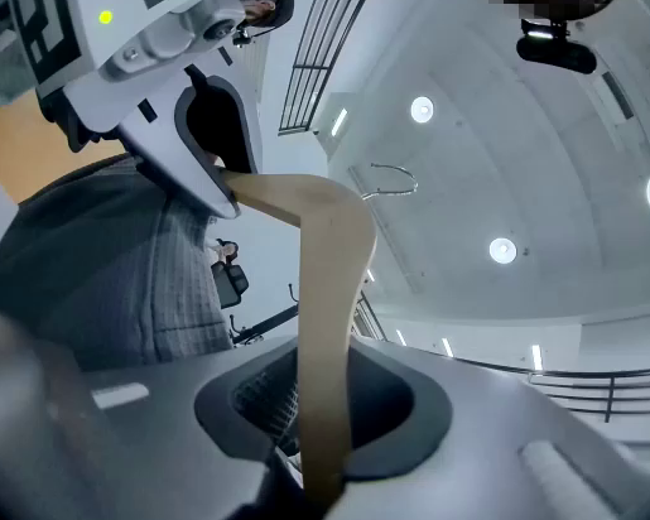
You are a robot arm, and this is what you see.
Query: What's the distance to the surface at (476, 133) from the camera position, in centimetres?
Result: 283.3 cm
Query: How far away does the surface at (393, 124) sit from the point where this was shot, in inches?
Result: 155.8 in
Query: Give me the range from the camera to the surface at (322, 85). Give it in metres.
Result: 3.119 m
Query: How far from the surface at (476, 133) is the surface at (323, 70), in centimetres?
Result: 346.2 cm
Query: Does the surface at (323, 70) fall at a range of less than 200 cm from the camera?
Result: no
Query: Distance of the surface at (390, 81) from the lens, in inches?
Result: 129.7 in
